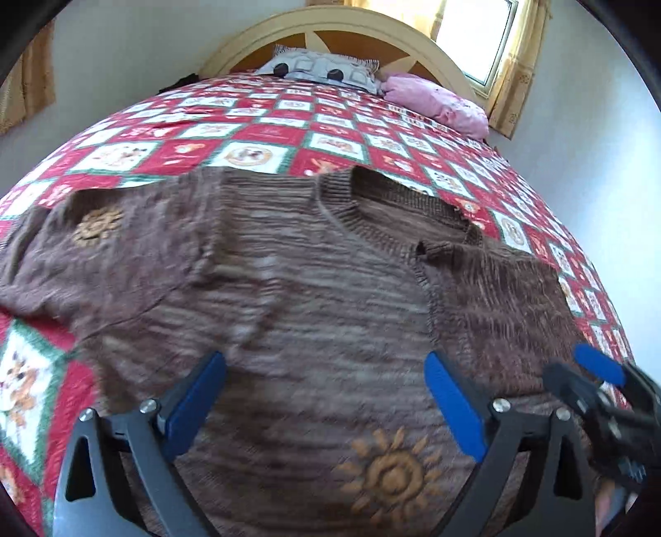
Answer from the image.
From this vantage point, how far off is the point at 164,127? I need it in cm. Its depth is about 29.9 centimetres.
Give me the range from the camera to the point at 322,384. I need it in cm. That's 11.5 centimetres.
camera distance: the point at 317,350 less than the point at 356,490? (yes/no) No.
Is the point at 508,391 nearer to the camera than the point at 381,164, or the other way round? The point at 508,391.
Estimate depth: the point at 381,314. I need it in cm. 14.9 centimetres.
